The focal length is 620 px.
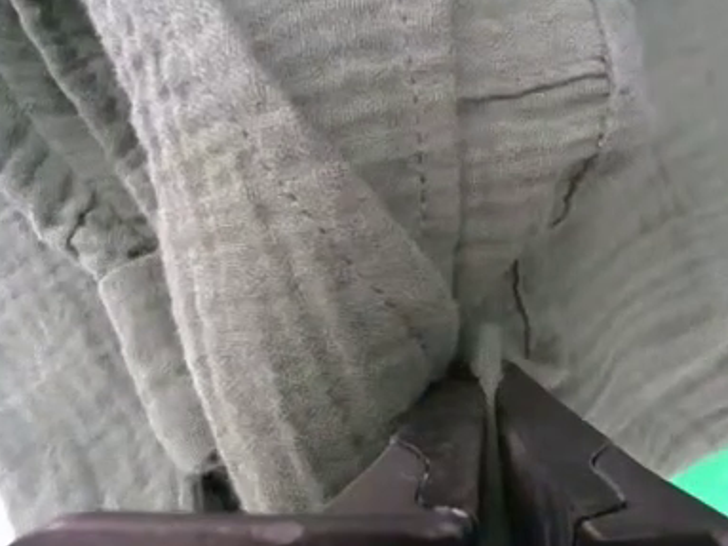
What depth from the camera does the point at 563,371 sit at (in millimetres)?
118

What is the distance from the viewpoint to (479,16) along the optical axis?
109 millimetres

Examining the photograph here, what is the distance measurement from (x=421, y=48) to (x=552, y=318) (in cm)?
5.6

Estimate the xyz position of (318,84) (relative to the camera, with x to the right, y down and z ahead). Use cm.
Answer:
(-0.7, -3.1, 10.2)

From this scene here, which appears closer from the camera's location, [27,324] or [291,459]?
[291,459]

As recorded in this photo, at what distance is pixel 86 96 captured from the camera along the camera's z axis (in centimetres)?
12.5

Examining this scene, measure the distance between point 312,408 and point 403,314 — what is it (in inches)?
0.80

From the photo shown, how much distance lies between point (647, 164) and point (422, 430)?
8.1 centimetres

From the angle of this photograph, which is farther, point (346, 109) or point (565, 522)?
point (346, 109)

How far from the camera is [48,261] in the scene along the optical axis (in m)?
0.131

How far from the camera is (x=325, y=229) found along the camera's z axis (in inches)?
3.78

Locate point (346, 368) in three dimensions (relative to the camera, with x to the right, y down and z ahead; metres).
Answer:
(-0.003, 0.015, 0.096)

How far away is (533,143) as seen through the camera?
11.2 centimetres

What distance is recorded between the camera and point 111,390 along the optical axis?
128 millimetres

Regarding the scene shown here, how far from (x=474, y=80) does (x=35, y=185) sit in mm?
89

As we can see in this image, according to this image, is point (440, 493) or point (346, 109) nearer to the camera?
point (440, 493)

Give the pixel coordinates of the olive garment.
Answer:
(460, 316)

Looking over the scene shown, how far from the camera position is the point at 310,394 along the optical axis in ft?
0.314
